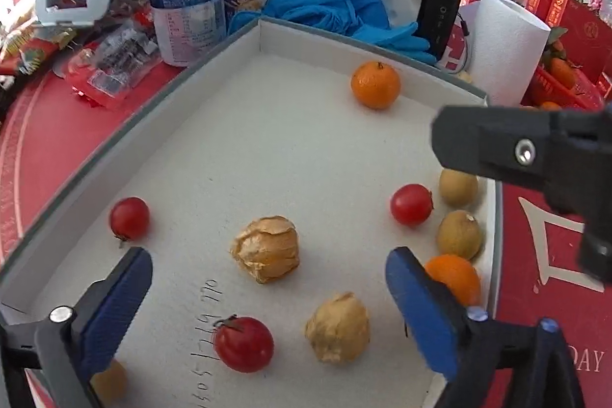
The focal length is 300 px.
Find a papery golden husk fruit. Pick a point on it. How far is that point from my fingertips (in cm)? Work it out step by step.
Where the fingertips would meet: pixel (268, 246), depth ≈ 13.1 cm
Papery golden husk fruit: pixel (266, 249), depth ≈ 12.0 cm
Ahead = object depth - fingertip depth = 12.0 - 13.1 = -1.1 cm
Right of the fingertips ≈ -0.1 cm
Down from the fingertips ≈ -0.1 cm
Straight-line distance = √(ahead² + right² + down²) = √((-1.1)² + (-0.1)² + (-0.1)²) = 1.1 cm
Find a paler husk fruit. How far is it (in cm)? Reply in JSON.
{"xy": [337, 328], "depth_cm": 9.9}
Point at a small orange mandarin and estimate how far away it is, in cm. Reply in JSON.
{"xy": [455, 276], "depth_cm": 10.1}
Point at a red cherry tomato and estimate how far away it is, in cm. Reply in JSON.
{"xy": [244, 342], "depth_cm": 9.8}
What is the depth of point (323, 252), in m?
0.144
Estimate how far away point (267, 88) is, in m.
0.226
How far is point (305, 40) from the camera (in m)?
0.237
